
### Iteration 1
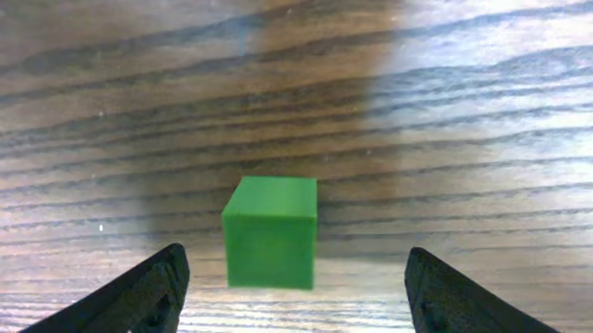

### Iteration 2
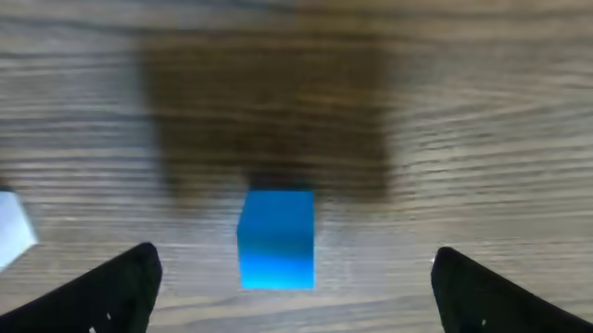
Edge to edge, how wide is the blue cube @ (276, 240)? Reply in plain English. To grasp the blue cube @ (276, 240), the gripper must open about 25 millimeters.
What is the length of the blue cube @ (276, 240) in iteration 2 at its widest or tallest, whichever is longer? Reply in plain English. The actual length of the blue cube @ (276, 240) in iteration 2 is close to 36 millimeters.
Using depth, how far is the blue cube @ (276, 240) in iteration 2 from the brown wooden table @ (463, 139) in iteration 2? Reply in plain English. A straight line from the blue cube @ (276, 240) in iteration 2 to the brown wooden table @ (463, 139) in iteration 2 would be 77 millimeters long.
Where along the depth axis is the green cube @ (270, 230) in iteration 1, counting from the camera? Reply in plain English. The camera depth at the green cube @ (270, 230) in iteration 1 is 84 millimeters.
